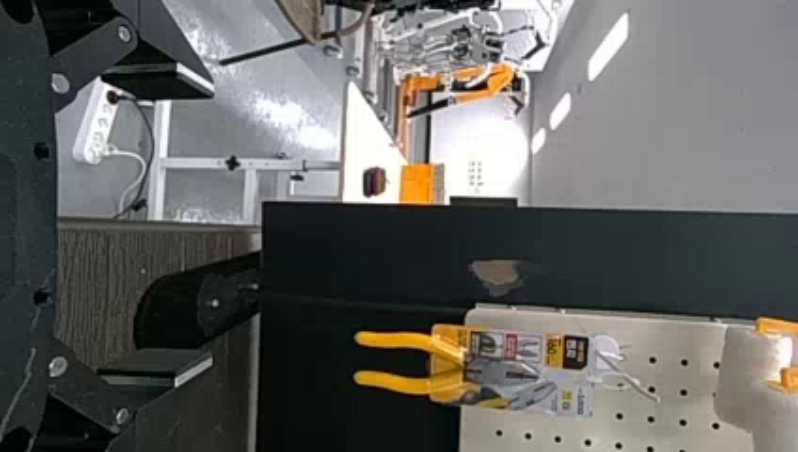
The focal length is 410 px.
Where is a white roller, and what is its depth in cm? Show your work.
Location: (757, 355)
Endpoints: (738, 426), (761, 336)
Apparent span = sqrt((761 - 738)^2 + (426 - 336)^2) = 93 px
Real span ≈ 7.3 cm
Distance from the camera = focal length * real span / apparent span = 410 * 7.3 / 93 = 32.2 cm
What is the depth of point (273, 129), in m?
2.111
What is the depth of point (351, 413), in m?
0.478
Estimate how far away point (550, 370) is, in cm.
33.5
